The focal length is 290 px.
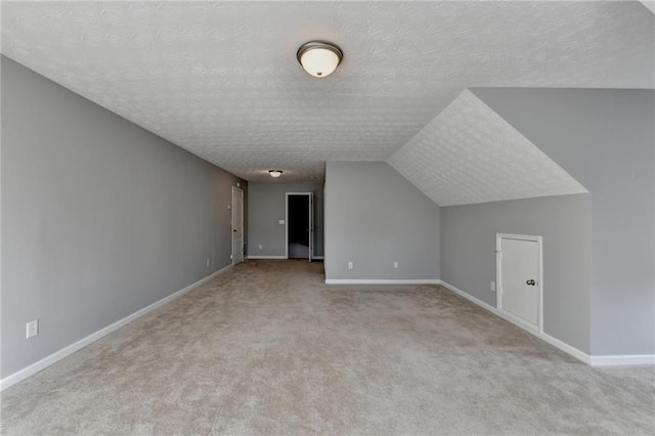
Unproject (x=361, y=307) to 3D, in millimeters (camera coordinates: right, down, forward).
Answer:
(456, 1192, 3887)

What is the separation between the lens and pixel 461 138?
10.2 feet

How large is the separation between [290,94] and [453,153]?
6.73 ft

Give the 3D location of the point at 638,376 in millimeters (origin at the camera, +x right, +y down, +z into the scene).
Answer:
(2342, 1192, 2201)

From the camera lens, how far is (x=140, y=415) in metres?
1.74

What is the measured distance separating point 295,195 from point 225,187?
264 cm

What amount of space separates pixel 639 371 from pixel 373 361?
206 cm

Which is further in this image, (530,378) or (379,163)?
(379,163)

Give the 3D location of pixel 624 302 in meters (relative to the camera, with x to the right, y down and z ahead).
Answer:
(2.45, 0.70, 2.41)

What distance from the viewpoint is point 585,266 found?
243 cm

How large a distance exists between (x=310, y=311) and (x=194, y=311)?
4.74 ft

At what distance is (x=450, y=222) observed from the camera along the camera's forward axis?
4902 mm

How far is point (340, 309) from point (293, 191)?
5280 mm

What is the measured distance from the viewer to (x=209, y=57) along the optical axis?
2014 mm

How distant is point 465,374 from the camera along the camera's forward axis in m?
2.23

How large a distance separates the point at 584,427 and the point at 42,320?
3752mm

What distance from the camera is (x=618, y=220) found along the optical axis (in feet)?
7.87

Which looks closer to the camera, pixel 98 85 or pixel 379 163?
pixel 98 85

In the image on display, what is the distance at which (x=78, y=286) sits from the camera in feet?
8.58

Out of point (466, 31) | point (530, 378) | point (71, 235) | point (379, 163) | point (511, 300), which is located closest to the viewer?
point (466, 31)

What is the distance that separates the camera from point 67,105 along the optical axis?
2512 mm

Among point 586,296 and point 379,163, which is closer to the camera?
point 586,296

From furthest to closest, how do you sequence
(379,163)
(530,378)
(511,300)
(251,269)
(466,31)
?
(251,269), (379,163), (511,300), (530,378), (466,31)
